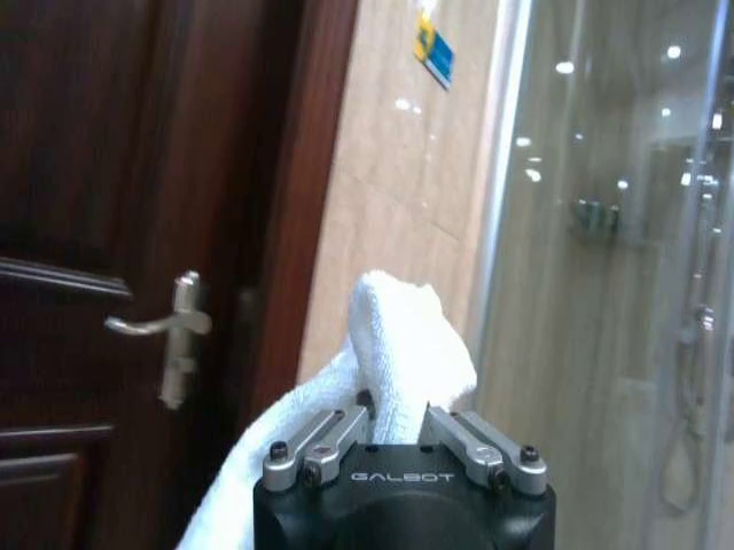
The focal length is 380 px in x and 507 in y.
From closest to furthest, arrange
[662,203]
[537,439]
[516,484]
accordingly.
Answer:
[516,484]
[662,203]
[537,439]

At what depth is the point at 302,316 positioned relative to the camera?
0.539 metres

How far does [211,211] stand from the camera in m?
0.552

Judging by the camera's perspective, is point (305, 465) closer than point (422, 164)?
Yes

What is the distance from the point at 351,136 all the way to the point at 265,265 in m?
0.213

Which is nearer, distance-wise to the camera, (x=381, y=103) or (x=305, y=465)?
(x=305, y=465)

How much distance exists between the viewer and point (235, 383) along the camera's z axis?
1.722ft

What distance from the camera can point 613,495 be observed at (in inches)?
28.07

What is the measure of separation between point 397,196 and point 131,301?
439 millimetres

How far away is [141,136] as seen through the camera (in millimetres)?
485

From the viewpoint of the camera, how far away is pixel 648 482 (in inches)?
26.67

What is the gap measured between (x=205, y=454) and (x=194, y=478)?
0.037m

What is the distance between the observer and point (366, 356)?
7.05 inches

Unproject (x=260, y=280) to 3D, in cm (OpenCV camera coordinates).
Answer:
(-15.8, 0.2, 51.9)

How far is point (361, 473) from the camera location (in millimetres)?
120

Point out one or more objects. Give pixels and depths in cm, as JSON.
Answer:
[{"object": "towel", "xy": [401, 354], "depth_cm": 17.3}]

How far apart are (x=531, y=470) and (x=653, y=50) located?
95.1 cm

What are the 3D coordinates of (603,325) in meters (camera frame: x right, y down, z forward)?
(0.471, 0.075, 0.768)
